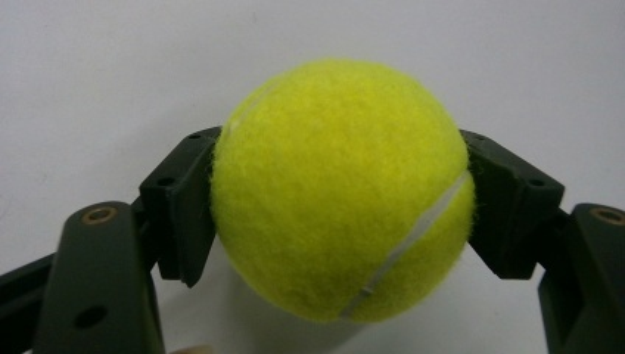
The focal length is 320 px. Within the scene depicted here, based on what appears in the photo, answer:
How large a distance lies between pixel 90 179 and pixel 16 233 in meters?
0.027

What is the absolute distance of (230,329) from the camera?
0.336 feet

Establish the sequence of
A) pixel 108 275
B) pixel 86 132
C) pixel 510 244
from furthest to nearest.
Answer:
pixel 86 132
pixel 510 244
pixel 108 275

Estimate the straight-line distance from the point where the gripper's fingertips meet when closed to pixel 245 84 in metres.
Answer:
0.052

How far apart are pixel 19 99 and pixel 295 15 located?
0.114 metres

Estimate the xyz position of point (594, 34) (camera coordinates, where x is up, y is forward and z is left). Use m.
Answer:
(0.073, 0.163, -0.144)

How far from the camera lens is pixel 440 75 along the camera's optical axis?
0.144 metres

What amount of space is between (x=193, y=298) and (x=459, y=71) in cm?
14.4

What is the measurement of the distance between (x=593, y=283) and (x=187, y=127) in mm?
124

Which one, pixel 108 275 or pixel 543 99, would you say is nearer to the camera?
pixel 108 275

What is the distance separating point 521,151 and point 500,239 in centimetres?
7.4

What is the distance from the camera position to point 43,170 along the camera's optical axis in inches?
4.37

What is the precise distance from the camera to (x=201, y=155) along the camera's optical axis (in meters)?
0.086

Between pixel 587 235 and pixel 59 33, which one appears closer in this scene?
pixel 587 235

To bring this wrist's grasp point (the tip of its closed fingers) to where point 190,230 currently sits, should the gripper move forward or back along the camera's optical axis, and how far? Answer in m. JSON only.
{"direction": "back", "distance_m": 0.029}

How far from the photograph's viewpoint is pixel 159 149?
118 millimetres

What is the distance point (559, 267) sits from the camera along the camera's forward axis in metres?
0.072

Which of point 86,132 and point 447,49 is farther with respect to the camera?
point 447,49

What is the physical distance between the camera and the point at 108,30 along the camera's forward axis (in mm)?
132

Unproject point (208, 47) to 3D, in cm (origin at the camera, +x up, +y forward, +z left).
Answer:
(5.5, 13.5, 4.4)

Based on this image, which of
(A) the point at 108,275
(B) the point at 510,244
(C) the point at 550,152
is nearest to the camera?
(A) the point at 108,275

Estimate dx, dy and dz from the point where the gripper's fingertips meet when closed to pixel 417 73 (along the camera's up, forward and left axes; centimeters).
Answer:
(4.2, 3.6, -4.3)

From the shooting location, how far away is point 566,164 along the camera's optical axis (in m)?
0.137

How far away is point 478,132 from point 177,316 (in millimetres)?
136

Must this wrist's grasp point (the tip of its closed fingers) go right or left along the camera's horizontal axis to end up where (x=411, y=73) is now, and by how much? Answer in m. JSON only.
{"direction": "right", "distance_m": 0.040}

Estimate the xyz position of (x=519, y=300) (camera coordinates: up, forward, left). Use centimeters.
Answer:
(-4.5, 11.6, -7.6)

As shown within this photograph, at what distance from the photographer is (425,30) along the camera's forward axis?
15.2 centimetres
